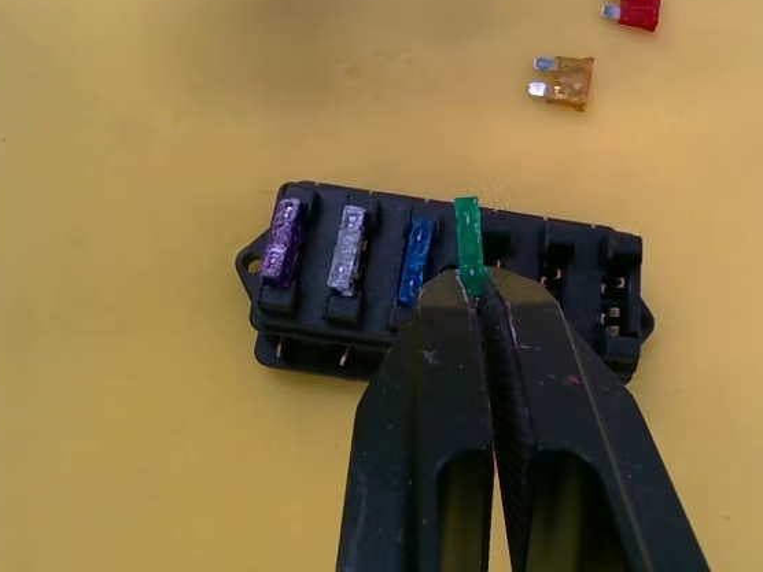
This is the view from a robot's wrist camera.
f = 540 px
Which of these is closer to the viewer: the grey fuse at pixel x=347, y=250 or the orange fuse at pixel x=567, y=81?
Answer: The grey fuse
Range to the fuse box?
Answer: 124 mm
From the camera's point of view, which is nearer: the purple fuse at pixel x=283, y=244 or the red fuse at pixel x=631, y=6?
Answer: The purple fuse
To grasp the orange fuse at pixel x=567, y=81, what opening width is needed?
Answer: 17 mm
